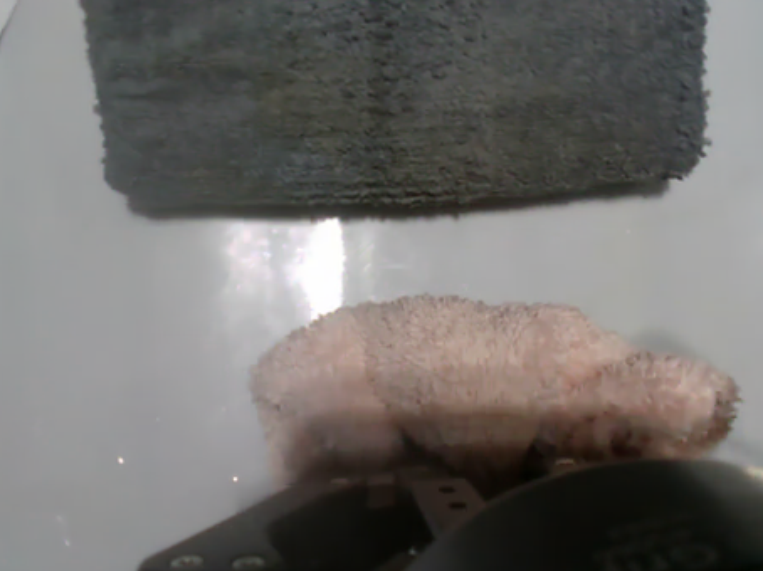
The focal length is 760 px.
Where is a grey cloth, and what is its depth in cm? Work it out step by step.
Position in the image: (355, 93)
Edges: (98, 94), (703, 94)
Apparent span = 703 - 98 = 605 px
Real span: about 18.4 cm
Depth = focal length * real span / apparent span = 760 * 18.4 / 605 = 23.1 cm
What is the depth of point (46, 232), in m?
0.267
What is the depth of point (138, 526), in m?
0.259
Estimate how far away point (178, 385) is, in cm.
26.4
